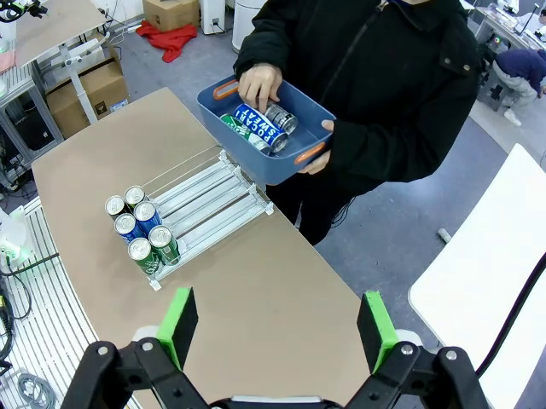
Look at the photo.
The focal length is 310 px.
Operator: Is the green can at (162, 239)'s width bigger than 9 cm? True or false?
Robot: false
